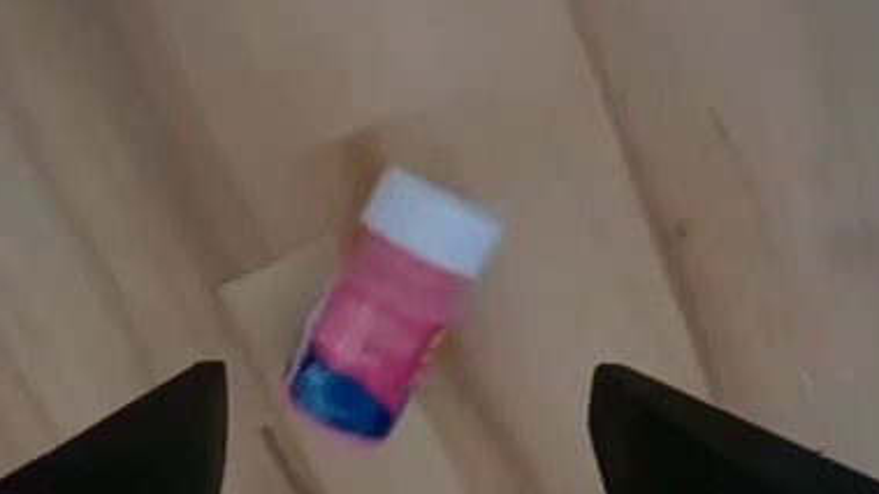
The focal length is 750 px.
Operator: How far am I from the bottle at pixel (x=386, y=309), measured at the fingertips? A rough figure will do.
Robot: 10 centimetres
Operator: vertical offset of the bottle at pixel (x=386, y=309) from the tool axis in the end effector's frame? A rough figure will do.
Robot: down: 3 centimetres
